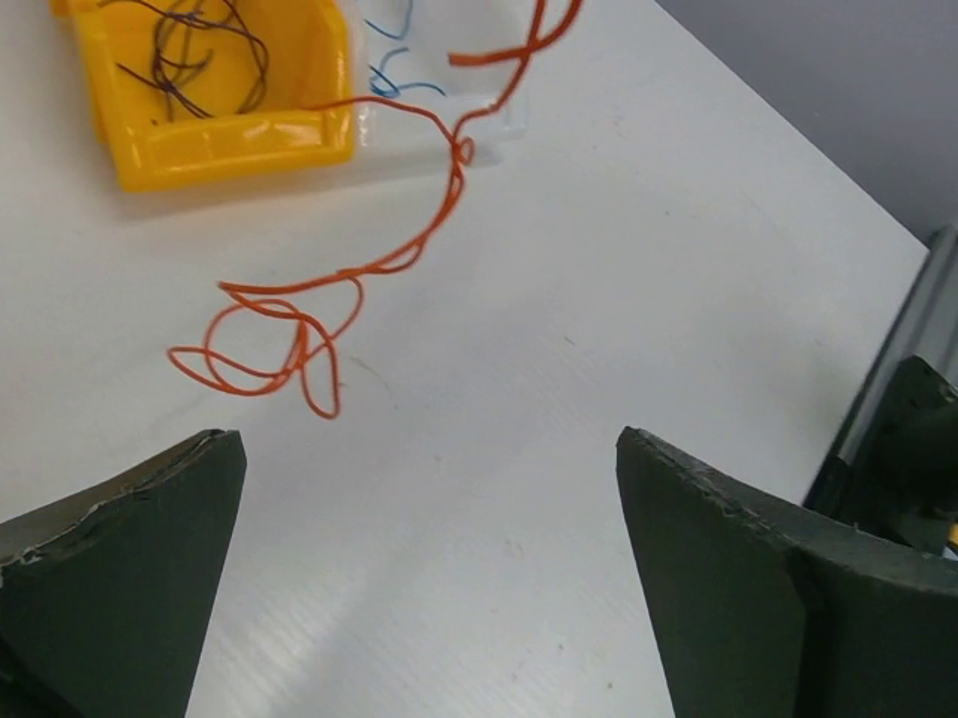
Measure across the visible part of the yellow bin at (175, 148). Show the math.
True size: about 12.1 cm
Opposite edges: (92, 95), (349, 95)
Size in pixels = 349 - 92 = 257 px
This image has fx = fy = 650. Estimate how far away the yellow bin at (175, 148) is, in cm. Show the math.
Depth = focal length * true size / size in pixels = 650 * 12.1 / 257 = 30.6 cm
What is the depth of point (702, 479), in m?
0.11
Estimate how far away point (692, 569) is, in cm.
10.4
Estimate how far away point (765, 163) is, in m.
0.54
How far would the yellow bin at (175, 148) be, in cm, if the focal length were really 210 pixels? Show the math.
Depth = focal length * true size / size in pixels = 210 * 12.1 / 257 = 9.9 cm
